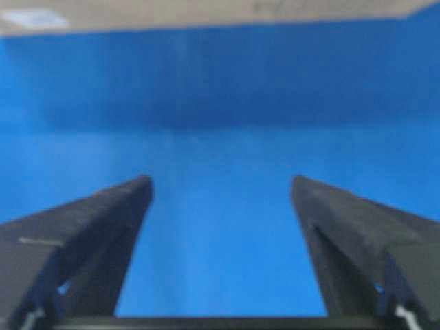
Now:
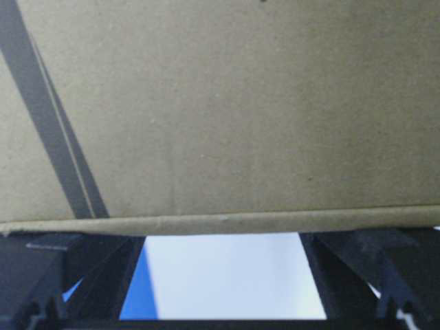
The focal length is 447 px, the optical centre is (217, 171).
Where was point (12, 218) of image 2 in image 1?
out of view
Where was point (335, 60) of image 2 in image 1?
out of view
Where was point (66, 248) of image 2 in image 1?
on the gripper
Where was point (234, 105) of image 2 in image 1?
out of view
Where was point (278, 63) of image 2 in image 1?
out of view
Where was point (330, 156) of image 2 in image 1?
out of view
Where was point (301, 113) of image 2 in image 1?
out of view
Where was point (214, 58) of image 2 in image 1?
out of view
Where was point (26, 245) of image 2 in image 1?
on the gripper
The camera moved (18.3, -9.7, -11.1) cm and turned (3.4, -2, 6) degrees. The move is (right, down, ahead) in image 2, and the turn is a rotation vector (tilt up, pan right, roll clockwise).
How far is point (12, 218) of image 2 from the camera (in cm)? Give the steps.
Same point in image 1: out of view, so can't triangulate
Estimated depth ~ 10.4 cm
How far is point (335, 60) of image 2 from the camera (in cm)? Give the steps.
Same point in image 1: out of view, so can't triangulate
Estimated depth ~ 8.9 cm
